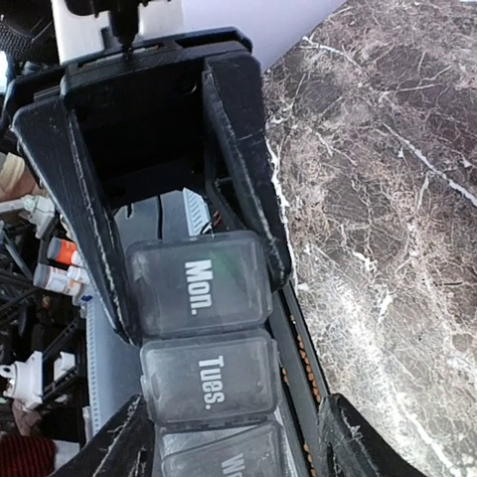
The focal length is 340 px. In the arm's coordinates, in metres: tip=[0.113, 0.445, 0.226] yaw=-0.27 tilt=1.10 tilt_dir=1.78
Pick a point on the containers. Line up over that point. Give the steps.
Containers: pixel (200, 327)
Where the gripper would land: (236, 412)
Offset right in the picture ≈ 0.000 m
Offset up in the picture ≈ 0.025 m
Picture right, in the arm's axes = (cos(yaw), sin(yaw)) = (cos(-0.27), sin(-0.27)) = (0.964, -0.267)
Picture up, in the arm's axes = (-sin(yaw), cos(yaw)) = (0.267, 0.964)
Move = offset right × picture right + offset up × picture up = 0.000 × (0.964, -0.267) + 0.025 × (0.267, 0.964) = (0.007, 0.024) m
New position = tip + move = (0.113, 0.445) + (0.007, 0.024) = (0.120, 0.469) m
Length of the move = √(0.007² + 0.024²) = 0.025 m
Already lined up (within 0.02 m)? 0.025 ≥ 0.02, so no
